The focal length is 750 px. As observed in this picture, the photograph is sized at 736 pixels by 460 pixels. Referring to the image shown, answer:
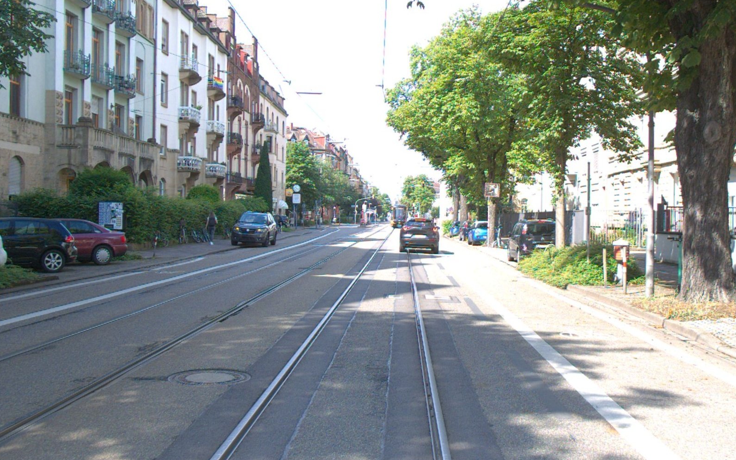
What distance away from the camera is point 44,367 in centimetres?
779

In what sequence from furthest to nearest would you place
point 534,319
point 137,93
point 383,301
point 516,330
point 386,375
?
1. point 137,93
2. point 383,301
3. point 534,319
4. point 516,330
5. point 386,375

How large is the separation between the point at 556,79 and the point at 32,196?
69.8 feet

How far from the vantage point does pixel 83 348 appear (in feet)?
28.7

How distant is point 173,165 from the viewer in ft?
179

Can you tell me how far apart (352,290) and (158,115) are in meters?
38.5

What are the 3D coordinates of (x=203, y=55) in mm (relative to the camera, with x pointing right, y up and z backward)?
(-13586, 13800, -62194)

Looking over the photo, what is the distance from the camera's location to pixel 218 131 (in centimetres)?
6831

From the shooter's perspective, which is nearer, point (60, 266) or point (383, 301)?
point (383, 301)

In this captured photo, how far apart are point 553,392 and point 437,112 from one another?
114 ft

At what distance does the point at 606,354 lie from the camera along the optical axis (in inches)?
352

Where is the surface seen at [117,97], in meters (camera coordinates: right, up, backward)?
(-14.30, 7.24, -42.99)

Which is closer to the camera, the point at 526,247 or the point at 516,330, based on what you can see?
the point at 516,330

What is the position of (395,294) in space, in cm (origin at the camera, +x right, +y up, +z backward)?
(56, -126, -1531)

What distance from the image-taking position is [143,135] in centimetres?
4865

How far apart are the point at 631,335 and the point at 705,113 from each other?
4.05 metres

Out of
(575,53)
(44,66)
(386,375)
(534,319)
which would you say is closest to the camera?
(386,375)

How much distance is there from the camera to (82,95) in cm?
3844

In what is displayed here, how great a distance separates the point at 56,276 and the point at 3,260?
4.02 feet

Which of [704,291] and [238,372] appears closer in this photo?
[238,372]

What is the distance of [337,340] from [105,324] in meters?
3.53

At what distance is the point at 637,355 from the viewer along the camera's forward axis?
29.6 ft

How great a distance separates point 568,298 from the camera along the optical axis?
15892mm
